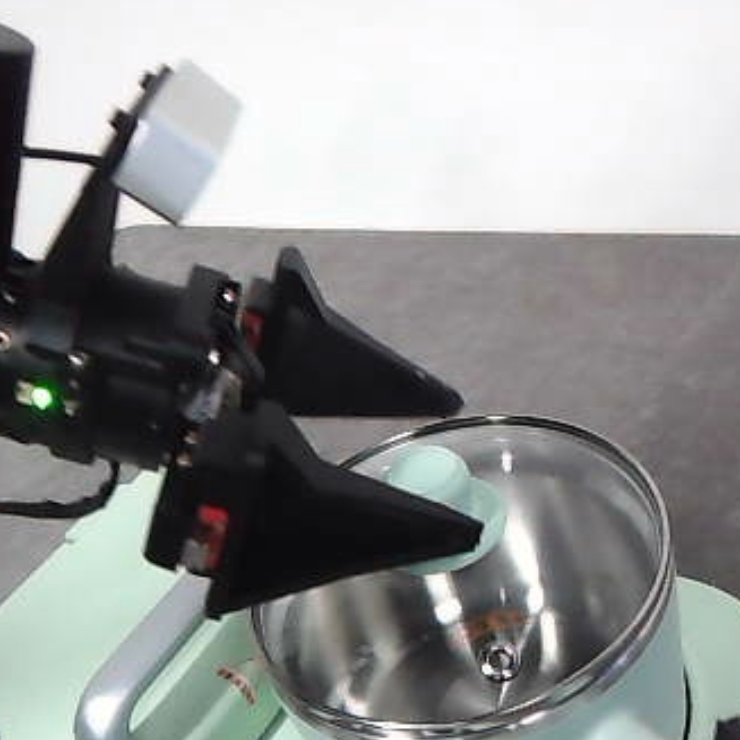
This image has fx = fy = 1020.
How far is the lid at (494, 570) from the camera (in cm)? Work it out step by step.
Physical size ~ 15.2 cm
Opposite edges: (258, 645), (667, 517)
Size in the image = sqrt((667 - 258)**2 + (645 - 517)**2) = 429 px
Distance = focal length * physical size / size in the image = 1020 * 15.2 / 429 = 36.1 cm
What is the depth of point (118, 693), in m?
0.403
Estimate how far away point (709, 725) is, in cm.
39.8
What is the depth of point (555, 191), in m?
0.804
